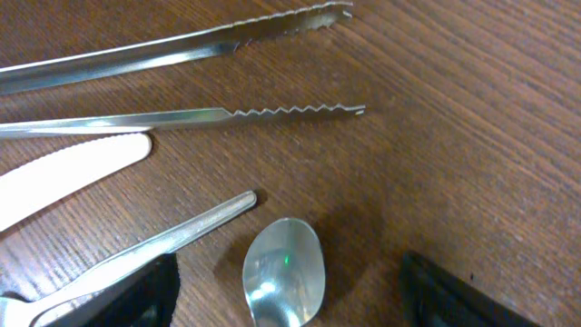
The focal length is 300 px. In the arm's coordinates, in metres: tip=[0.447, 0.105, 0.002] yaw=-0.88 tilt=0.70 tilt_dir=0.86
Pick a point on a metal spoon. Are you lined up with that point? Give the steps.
Metal spoon: at (21, 312)
Spot straight below the gripper: (288, 268)
Offset right in the picture ≈ -0.108 m
Offset up in the picture ≈ -0.021 m
Picture right, in the arm's axes = (cos(yaw), sin(yaw)) = (cos(-0.88), sin(-0.88)) = (0.637, -0.771)
Picture up, in the arm's axes = (-sin(yaw), cos(yaw)) = (0.771, 0.637)
Move = offset right × picture right + offset up × picture up = -0.108 × (0.637, -0.771) + (-0.021) × (0.771, 0.637) = (-0.085, 0.070) m
New position = tip + move = (0.447, 0.105) + (-0.085, 0.070) = (0.362, 0.175) m
Distance to move = √((-0.085)² + 0.070²) = 0.110 m
Lined up (within 0.02 m)? 0.110 ≥ 0.02, so no
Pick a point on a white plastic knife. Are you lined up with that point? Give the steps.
White plastic knife: at (43, 181)
Spot straight below the gripper: (288, 268)
Offset right in the picture ≈ -0.107 m
Offset up in the picture ≈ 0.031 m
Picture right, in the arm's axes = (cos(yaw), sin(yaw)) = (cos(-0.88), sin(-0.88)) = (0.637, -0.771)
Picture up, in the arm's axes = (-sin(yaw), cos(yaw)) = (0.771, 0.637)
Move = offset right × picture right + offset up × picture up = -0.107 × (0.637, -0.771) + 0.031 × (0.771, 0.637) = (-0.044, 0.102) m
New position = tip + move = (0.447, 0.105) + (-0.044, 0.102) = (0.403, 0.207) m
Distance to move = √((-0.044)² + 0.102²) = 0.111 m
Lined up (within 0.02 m)? 0.111 ≥ 0.02, so no
